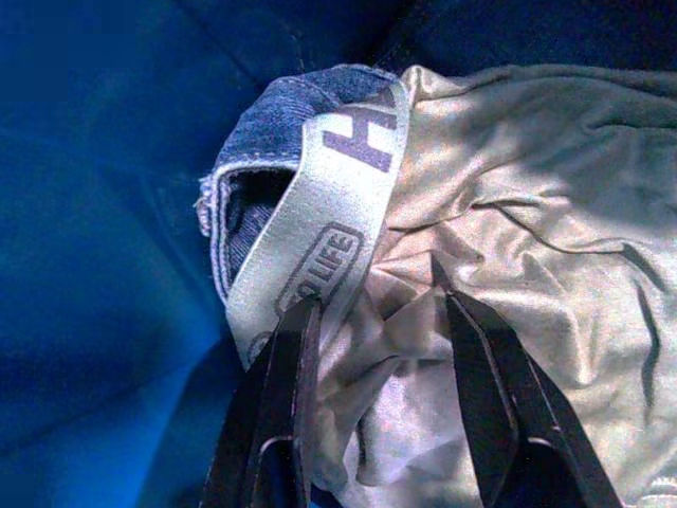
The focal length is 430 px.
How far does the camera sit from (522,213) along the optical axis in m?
0.136

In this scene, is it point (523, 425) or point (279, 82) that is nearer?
point (523, 425)

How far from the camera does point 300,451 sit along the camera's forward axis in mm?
72

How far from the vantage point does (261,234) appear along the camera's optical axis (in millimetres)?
123

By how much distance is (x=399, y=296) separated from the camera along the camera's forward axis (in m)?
0.125

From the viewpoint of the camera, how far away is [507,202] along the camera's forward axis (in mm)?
139

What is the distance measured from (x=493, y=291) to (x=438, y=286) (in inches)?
0.59

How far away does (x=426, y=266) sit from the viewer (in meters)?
0.131

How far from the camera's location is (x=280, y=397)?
0.239 ft

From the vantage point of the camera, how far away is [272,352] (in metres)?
0.082

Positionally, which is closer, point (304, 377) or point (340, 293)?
point (304, 377)

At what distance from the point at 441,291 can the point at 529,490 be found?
52 mm

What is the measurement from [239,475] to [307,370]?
0.022 metres

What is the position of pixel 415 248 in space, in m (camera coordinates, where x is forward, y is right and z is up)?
(0.137, 0.025, 0.001)

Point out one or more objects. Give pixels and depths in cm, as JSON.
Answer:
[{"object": "pale printed waistband", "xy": [317, 222], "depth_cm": 11.2}]

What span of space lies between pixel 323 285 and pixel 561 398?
0.203ft

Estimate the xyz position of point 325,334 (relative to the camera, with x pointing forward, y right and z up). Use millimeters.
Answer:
(121, -3, -24)

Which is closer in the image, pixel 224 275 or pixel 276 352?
pixel 276 352
